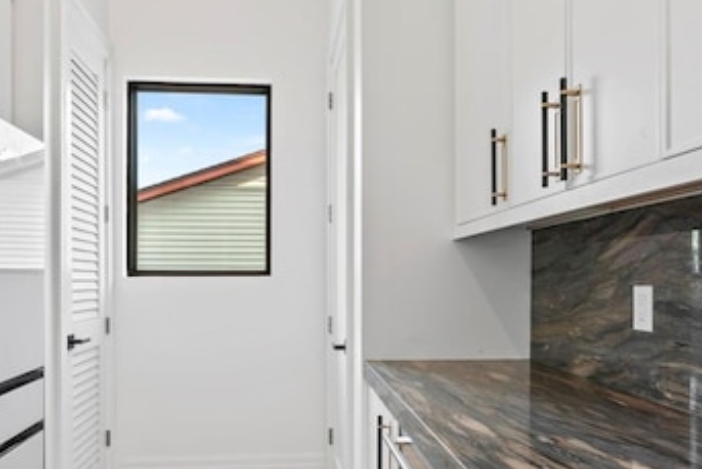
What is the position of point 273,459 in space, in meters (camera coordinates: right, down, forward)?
(-0.41, 1.20, 3.74)

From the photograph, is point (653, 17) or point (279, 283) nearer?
point (653, 17)

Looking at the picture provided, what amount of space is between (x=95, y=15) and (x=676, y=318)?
300 centimetres

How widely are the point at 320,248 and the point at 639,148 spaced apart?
2817 millimetres

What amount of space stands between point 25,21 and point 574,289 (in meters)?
2.23

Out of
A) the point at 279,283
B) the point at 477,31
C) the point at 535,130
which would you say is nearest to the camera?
the point at 535,130

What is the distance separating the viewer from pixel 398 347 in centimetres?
216

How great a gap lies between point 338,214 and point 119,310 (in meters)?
1.33

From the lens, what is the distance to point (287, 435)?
3756mm

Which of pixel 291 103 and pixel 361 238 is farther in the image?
pixel 291 103

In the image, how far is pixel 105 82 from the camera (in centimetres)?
359

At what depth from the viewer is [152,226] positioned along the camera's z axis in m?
3.83

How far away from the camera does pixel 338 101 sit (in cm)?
331

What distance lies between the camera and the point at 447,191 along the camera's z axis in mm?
2232

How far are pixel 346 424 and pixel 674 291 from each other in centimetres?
162

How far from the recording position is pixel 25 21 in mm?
2744

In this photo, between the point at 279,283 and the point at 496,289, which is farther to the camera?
the point at 279,283

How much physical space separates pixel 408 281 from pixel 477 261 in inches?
8.9

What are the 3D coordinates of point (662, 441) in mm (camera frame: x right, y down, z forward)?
(505, 337, 1155)

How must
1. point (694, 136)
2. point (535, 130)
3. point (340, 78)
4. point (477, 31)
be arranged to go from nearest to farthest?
point (694, 136) < point (535, 130) < point (477, 31) < point (340, 78)

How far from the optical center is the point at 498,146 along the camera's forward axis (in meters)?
1.80

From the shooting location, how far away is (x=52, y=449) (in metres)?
2.67

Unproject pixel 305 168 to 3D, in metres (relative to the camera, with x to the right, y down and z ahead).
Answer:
(-0.24, -0.35, 3.86)
